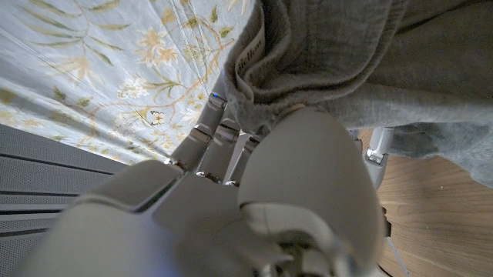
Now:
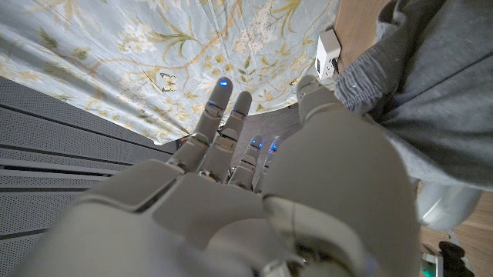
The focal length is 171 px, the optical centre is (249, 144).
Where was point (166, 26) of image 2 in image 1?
[158, 77]
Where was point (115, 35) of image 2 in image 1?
[116, 86]
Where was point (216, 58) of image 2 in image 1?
[198, 96]
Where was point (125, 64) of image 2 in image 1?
[121, 106]
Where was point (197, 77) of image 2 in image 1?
[182, 111]
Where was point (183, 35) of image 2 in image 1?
[172, 82]
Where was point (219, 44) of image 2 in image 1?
[200, 86]
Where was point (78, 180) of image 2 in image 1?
[51, 219]
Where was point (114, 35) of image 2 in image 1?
[115, 86]
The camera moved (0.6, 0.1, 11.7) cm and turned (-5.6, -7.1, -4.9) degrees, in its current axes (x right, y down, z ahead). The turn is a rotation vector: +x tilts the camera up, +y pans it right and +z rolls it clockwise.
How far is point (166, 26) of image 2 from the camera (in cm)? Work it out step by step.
In image 1: (158, 77)
Lens distortion: small, but non-square pixels can throw off triangulation
Estimated depth ≈ 39.8 cm
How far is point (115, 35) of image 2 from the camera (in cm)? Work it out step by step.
In image 1: (116, 86)
Lens distortion: small, but non-square pixels can throw off triangulation
Estimated depth ≈ 38.7 cm
